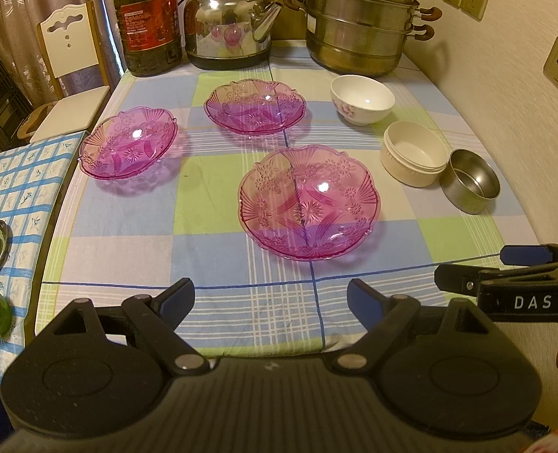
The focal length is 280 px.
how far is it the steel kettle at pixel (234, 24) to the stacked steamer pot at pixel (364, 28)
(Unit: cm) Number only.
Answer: 28.9
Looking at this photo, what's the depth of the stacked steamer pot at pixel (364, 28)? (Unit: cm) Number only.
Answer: 46.3
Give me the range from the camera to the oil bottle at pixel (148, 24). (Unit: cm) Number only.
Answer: 45.0
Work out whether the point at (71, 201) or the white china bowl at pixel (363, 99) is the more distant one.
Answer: white china bowl at pixel (363, 99)
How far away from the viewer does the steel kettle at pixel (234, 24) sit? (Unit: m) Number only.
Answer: 0.496
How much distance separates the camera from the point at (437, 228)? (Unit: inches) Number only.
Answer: 14.7
